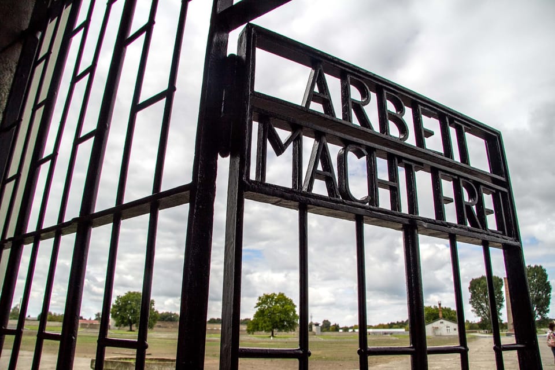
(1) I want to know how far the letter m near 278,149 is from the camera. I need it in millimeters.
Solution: It's about 1103 mm away.
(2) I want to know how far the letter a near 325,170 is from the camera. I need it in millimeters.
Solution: It's about 1169 mm away.
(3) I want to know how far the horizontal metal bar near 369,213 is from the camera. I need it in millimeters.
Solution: It's about 1176 mm away.
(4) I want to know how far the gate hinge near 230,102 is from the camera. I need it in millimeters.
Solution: It's about 1051 mm away.
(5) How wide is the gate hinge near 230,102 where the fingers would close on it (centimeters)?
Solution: About 4.3 cm, judging by the image.
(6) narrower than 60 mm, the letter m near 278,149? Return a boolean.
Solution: false
